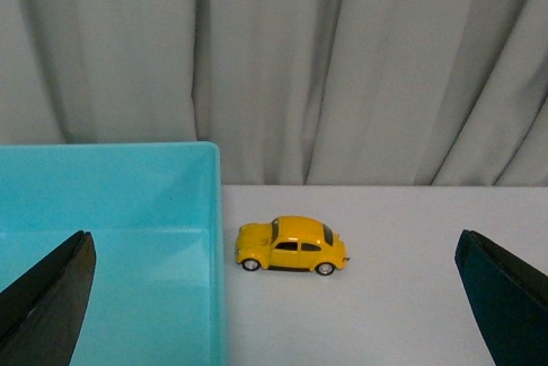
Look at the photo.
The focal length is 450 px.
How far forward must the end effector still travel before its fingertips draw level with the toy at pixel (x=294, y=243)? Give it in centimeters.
Roughly 23.1 centimeters.
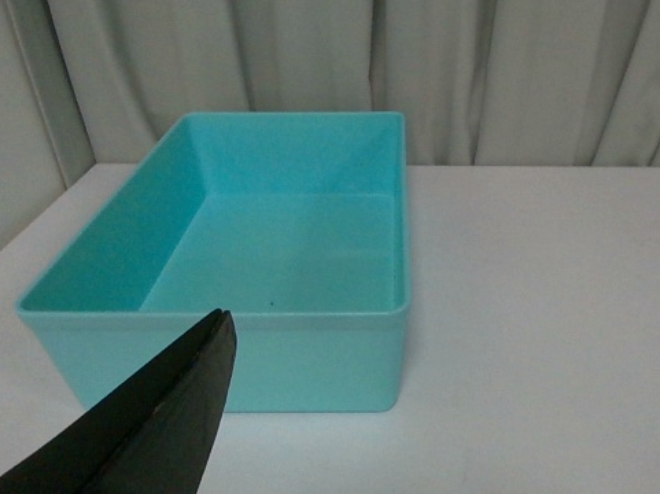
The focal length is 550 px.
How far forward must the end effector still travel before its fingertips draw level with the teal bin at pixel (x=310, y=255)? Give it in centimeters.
Roughly 35.6 centimeters.
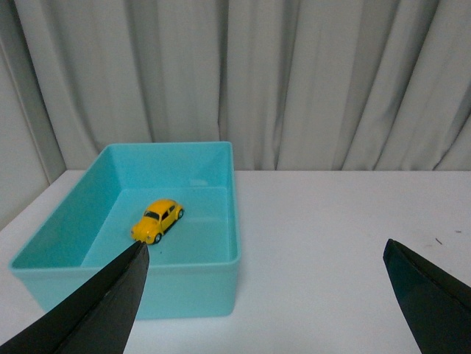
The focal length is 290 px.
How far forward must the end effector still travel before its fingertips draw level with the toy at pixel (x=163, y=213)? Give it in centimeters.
Roughly 29.2 centimeters.
